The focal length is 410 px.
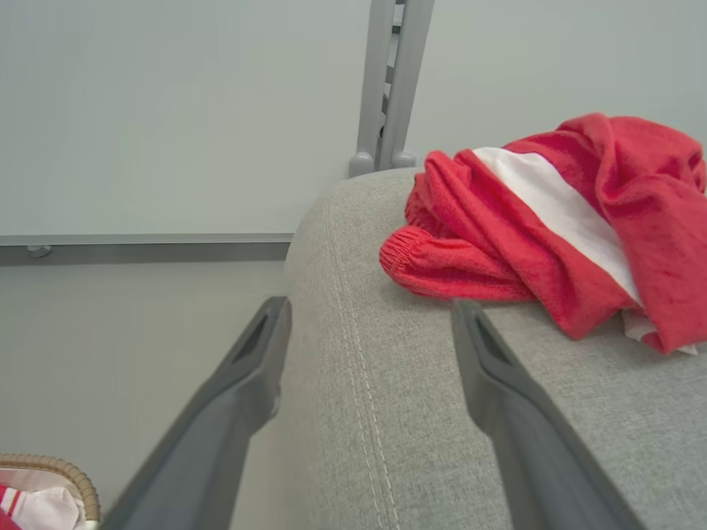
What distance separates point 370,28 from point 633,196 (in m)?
0.468

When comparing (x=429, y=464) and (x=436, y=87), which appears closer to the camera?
(x=429, y=464)

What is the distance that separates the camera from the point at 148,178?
24.64 inches

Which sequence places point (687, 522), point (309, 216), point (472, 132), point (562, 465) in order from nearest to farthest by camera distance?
point (562, 465) < point (687, 522) < point (309, 216) < point (472, 132)

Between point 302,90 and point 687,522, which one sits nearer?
point 687,522

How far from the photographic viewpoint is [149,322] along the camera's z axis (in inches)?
25.22

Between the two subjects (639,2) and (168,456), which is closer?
(168,456)

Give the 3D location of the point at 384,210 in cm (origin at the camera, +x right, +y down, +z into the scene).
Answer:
(2.5, -4.3, 32.9)

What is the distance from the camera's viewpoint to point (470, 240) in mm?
234

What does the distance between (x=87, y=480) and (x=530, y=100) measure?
734 millimetres

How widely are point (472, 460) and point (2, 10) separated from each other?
2.194 feet

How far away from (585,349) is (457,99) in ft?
1.661

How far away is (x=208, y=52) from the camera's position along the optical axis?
1.735 ft

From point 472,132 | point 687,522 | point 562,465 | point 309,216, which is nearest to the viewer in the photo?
point 562,465

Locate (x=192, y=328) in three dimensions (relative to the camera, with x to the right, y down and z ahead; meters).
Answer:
(-0.254, 0.102, 0.639)

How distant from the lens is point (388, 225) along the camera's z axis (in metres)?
0.313

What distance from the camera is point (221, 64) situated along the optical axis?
54.1cm

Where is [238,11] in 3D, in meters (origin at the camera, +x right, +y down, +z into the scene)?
(-0.143, -0.315, 0.506)

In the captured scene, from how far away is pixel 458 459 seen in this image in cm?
18.2

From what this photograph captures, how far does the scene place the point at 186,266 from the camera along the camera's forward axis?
0.744 meters

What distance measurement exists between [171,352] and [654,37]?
2.845 feet

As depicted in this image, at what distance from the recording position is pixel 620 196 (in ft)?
0.632

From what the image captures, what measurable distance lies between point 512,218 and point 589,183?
0.046 metres
